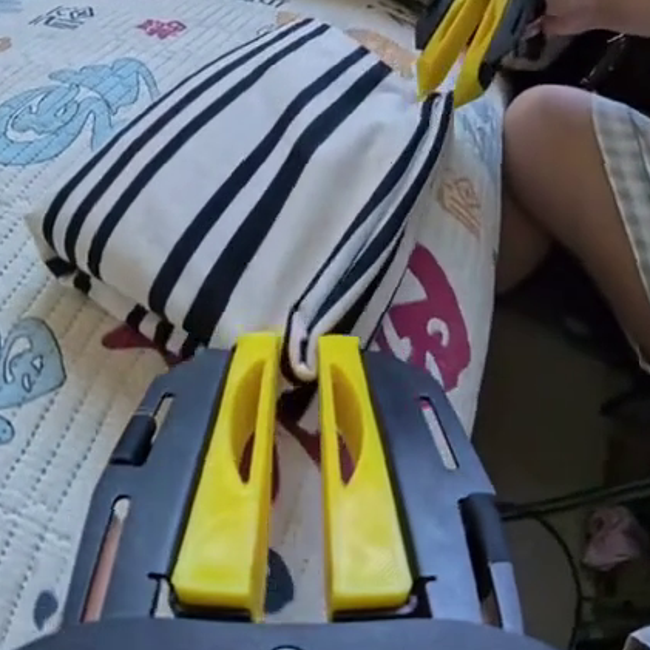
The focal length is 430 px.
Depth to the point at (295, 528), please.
about 0.176 m
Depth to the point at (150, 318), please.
about 0.191 m
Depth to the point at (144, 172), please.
about 0.172 m
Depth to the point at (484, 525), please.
about 0.071 m
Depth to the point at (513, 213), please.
about 0.445 m
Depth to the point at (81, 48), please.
about 0.303 m
